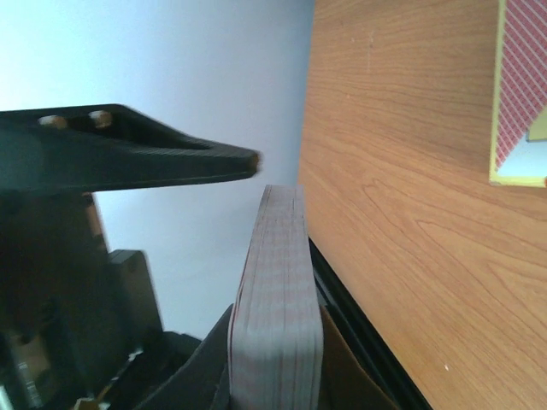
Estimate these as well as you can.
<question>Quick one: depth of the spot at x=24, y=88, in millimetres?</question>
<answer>439</answer>
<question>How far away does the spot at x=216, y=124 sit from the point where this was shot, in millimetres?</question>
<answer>510</answer>
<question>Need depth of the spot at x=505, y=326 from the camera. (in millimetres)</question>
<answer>182</answer>
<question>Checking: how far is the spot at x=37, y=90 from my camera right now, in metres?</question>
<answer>0.443</answer>
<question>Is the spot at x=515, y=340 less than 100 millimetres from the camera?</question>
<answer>no</answer>
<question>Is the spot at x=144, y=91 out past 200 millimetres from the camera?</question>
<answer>yes</answer>
